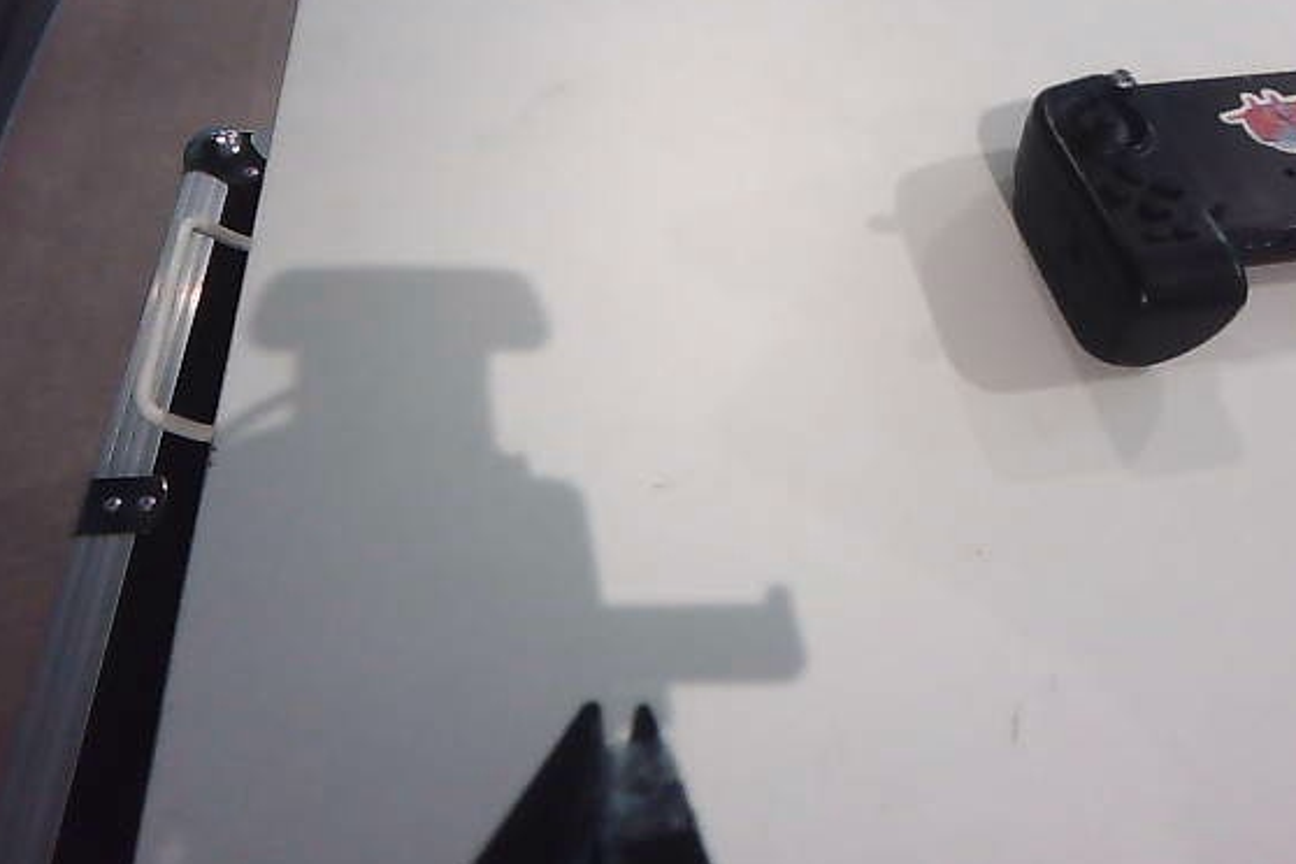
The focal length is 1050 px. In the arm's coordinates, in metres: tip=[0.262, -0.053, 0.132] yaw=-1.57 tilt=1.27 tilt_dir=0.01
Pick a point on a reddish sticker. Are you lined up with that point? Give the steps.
Reddish sticker: at (1280, 121)
Spot straight below the gripper: below the image
Offset right in the image ≈ 0.209 m
Offset up in the image ≈ 0.285 m
Image right, in the arm's axes = (cos(yaw), sin(yaw)) = (cos(-1.57), sin(-1.57)) = (0.001, -1.000)
Image up, in the arm's axes = (-sin(yaw), cos(yaw)) = (1.000, 0.001)
Move = offset right * image right + offset up * image up = 0.209 * (0.001, -1.000) + 0.285 * (1.000, 0.001) = (0.285, -0.209) m
Goal = tip + move = (0.262, -0.053) + (0.285, -0.209) = (0.547, -0.262) m
Distance to move = sqrt(0.285^2 + (-0.209)^2) = 0.353 m
Lined up (within 0.02 m)? 0.353 >= 0.02, so no
